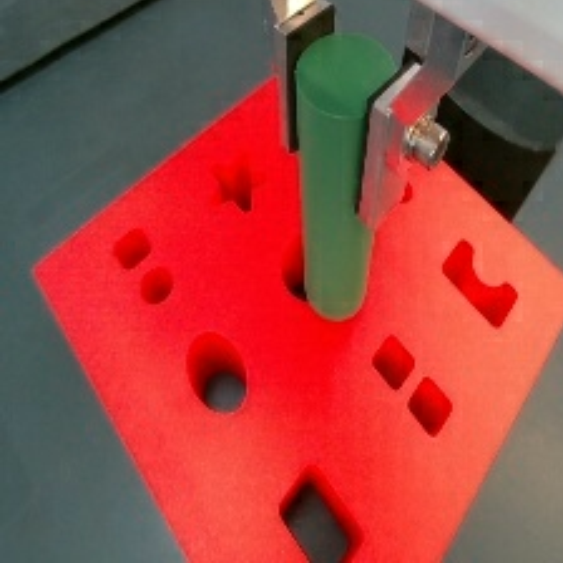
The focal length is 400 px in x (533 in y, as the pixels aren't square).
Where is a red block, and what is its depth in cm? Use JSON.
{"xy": [398, 413], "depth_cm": 19.9}
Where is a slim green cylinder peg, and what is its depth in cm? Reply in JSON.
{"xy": [335, 79], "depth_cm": 12.4}
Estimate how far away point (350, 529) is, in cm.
19.6
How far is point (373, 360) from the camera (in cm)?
21.2
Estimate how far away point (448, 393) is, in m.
0.20
